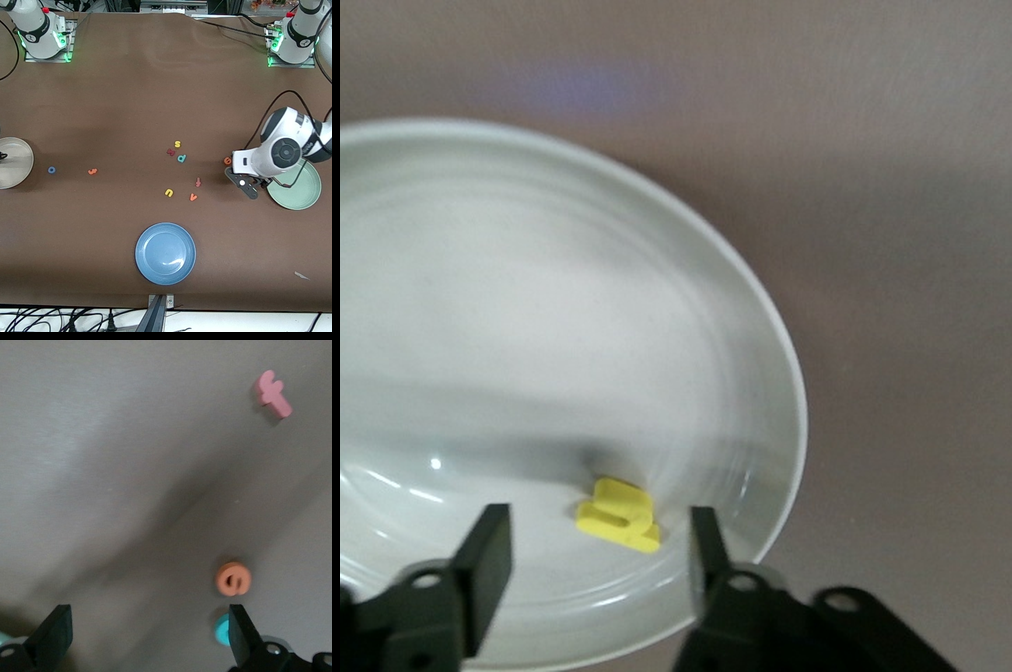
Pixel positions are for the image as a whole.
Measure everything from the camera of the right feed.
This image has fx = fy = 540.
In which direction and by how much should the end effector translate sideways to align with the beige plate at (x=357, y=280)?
The horizontal offset in the image from the tool tip to the beige plate at (x=357, y=280) is 71 millimetres left.
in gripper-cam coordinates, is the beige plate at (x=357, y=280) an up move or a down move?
To aim directly at the beige plate at (x=357, y=280), the end effector must shift, in its own camera frame, up.
